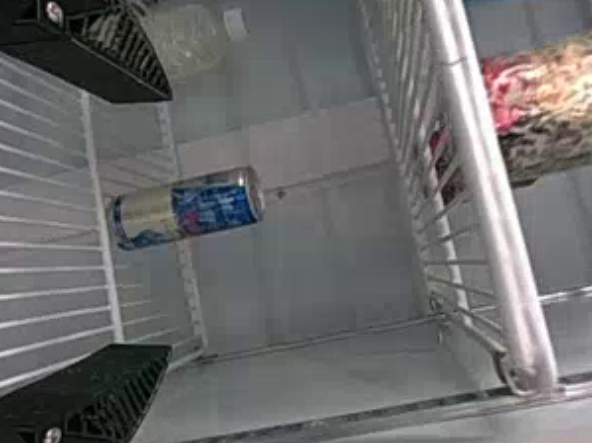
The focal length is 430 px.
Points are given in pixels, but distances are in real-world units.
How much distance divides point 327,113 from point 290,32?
0.13 metres

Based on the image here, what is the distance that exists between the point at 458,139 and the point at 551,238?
15.73 inches

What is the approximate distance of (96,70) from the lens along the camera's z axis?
0.482 ft

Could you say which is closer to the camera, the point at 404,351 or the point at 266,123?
the point at 404,351

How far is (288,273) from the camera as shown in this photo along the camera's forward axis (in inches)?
21.32

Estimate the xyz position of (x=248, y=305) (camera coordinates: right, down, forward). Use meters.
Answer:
(-0.059, 0.106, 0.547)

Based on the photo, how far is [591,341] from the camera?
0.798 feet

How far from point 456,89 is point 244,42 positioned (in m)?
0.47

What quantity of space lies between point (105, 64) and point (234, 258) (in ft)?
1.39

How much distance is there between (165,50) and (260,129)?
0.542 feet

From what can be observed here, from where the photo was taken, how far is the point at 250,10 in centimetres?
57.7

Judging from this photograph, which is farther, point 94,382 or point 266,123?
point 266,123

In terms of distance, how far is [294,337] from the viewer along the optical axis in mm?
532

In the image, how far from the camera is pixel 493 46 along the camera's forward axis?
514 millimetres

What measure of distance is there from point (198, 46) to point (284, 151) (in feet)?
0.55

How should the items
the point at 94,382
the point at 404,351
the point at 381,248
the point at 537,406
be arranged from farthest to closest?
the point at 381,248 > the point at 404,351 > the point at 537,406 > the point at 94,382

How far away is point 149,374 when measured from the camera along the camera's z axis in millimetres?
156

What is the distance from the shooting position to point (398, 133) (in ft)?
1.61

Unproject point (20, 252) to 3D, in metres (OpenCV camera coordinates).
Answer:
(-0.364, 0.041, 0.595)

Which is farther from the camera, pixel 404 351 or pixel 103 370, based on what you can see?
pixel 404 351

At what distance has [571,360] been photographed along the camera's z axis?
0.699ft

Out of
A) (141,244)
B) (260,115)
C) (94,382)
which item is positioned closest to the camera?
(94,382)

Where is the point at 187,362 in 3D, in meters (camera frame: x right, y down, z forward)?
(-0.120, 0.157, 0.486)
